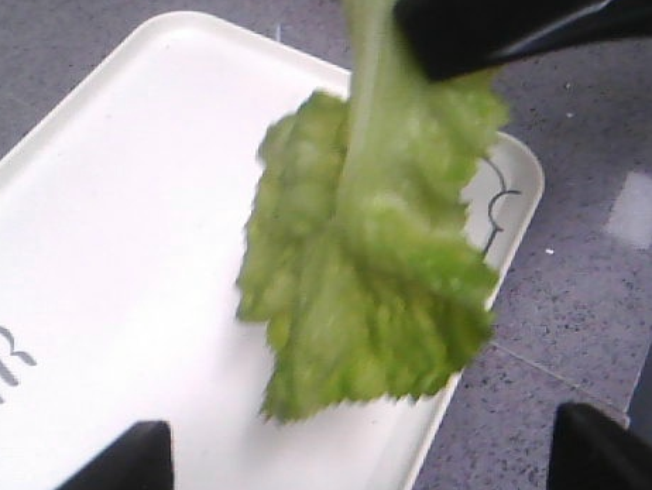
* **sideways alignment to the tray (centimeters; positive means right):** -14
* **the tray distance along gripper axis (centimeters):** 23
